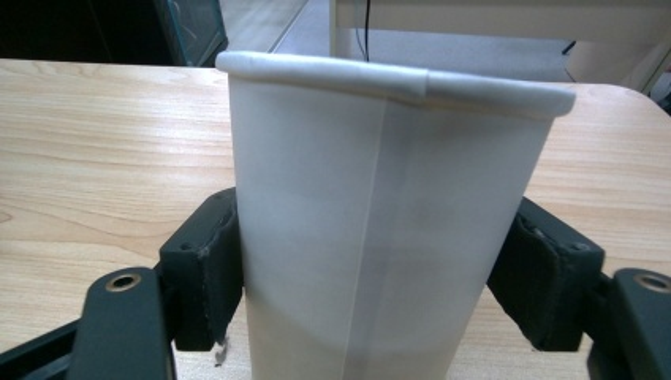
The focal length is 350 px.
Prompt: Between pixel (285, 32) and pixel (491, 312), which is further from where the shot was taken?
Response: pixel (285, 32)

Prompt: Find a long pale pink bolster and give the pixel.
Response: not in view

Prompt: Can you estimate how far pixel (485, 46) is from the white paper cup seen at (380, 230), in centimetres?
Response: 228.6 centimetres

Prompt: Estimate depth: pixel (360, 277). Use centimetres.
Response: 6.4 centimetres

